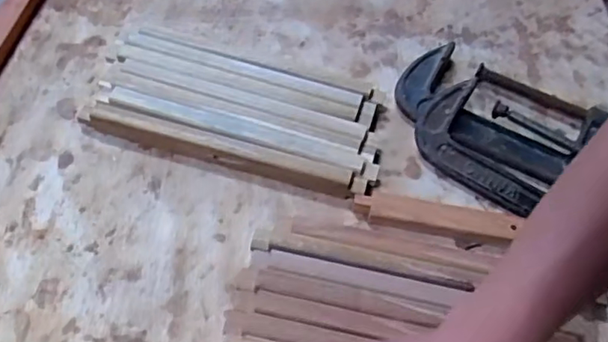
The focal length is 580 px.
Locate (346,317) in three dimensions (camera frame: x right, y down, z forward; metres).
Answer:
(0.037, 0.127, 0.509)

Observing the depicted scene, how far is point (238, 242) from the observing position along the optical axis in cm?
57.1

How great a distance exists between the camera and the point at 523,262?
0.38m

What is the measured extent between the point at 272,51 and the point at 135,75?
166 mm

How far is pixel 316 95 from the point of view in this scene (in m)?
0.64

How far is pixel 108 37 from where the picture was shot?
716mm

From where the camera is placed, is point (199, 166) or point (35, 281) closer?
point (35, 281)

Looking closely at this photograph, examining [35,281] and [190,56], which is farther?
[190,56]

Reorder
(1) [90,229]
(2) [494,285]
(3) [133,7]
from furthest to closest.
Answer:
(3) [133,7] > (1) [90,229] > (2) [494,285]

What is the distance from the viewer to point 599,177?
0.37 m

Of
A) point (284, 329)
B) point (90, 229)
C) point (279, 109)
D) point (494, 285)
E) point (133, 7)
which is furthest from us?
point (133, 7)

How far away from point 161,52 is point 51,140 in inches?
6.10

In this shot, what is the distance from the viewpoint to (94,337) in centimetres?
51.7

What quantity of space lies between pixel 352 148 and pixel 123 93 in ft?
0.84

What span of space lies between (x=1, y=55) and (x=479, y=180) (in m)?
0.57

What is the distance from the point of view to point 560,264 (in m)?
0.36

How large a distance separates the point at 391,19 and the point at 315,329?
1.435 feet

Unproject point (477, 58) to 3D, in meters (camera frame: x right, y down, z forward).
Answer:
(0.217, -0.140, 0.725)

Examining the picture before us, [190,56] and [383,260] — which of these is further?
[190,56]

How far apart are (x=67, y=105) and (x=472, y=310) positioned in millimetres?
493

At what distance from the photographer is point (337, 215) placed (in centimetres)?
59.3

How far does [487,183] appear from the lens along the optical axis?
61.1cm

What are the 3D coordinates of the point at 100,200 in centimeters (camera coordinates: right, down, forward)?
(-20.6, 2.9, 58.9)
